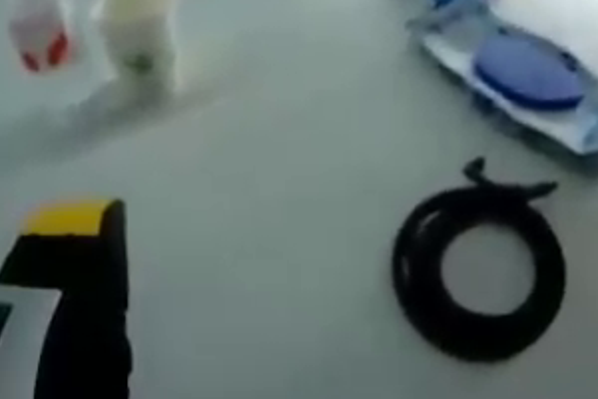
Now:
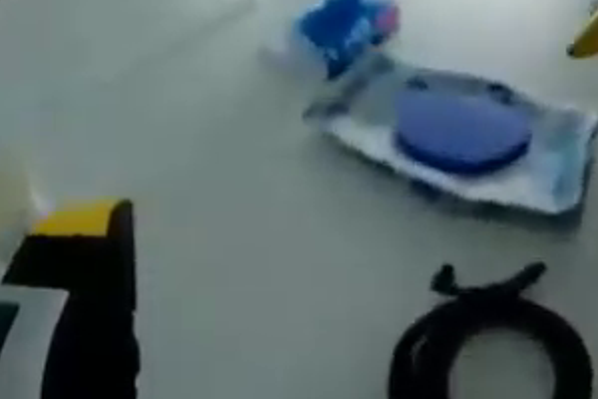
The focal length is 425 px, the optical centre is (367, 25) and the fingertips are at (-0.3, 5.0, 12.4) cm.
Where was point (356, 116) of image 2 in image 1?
[447, 37]
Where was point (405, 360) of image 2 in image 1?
[414, 227]
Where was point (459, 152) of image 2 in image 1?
[519, 87]
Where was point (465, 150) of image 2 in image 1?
[525, 87]
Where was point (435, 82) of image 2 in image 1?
[517, 35]
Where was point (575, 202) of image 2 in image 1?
out of view
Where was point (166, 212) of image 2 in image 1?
[272, 70]
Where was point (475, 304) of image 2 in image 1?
[490, 197]
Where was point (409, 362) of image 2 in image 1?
[416, 230]
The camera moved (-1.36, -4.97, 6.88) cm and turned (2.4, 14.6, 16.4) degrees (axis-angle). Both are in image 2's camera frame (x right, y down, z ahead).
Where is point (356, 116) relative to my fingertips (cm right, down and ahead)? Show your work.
Match in image 1: (447, 37)
Lens distortion: small
Corrected for the turn = (447, 37) rotated by (-2.4, -14.6, -16.4) degrees = (342, 47)
Parallax in y = 47 - 116 = -69 px
Pixels from centre = 47 - 25 = 22 px
Depth = (focal length * move down - pixels from centre * move ahead) / parallax = (425 * (-4.97) - 22 * 6.88) / (-69) = (-2112.25 - 151.36) / (-69) = -2263.61 / (-69) = 32.8 cm
Right of the camera: about -0.9 cm
Down from the camera: about 7.2 cm
From the fingertips = (right, down, depth) - fingertips = (-0.9, 7.2, 32.8) - (-0.3, 5.0, 12.4) = (-0.6, 2.2, 20.4) cm
If I closed now, would that point be between the fingertips? no
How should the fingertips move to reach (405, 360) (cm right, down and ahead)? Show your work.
Match in image 1: (414, 227)
Lens distortion: too large to triangulate
Depth: about 16.1 cm
Right of the camera: about 1.9 cm
Down from the camera: about 16.6 cm
From the fingertips = (right, down, depth) - fingertips = (1.9, 16.6, 16.1) - (-0.3, 5.0, 12.4) = (2.2, 11.6, 3.7) cm
If I closed now, would that point be between the fingertips? no
